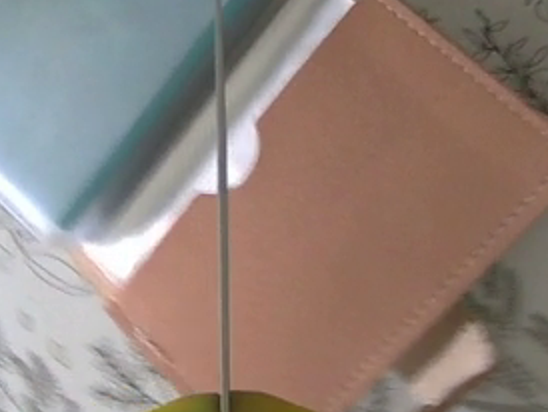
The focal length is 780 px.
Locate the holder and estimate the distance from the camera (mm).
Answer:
[369,195], 172 mm

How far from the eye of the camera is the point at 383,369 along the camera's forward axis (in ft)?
0.575

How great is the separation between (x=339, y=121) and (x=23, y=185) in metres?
0.079

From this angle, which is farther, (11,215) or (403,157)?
(11,215)

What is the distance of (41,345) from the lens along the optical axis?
0.220m

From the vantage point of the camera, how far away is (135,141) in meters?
0.182

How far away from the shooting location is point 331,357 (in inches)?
7.04

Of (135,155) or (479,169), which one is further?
(135,155)

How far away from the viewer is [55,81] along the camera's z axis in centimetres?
18.3

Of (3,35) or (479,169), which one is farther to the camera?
(3,35)

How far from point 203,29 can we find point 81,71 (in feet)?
0.105

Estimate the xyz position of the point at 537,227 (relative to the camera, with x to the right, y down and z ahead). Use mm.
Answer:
(60, 4, 185)

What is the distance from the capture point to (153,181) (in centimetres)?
19.0

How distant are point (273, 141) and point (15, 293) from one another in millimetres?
92

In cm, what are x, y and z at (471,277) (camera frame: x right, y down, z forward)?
(4.0, 1.4, 16.6)

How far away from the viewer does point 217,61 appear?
0.175m

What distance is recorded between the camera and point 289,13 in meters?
0.176

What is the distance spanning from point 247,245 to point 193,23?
0.172 ft
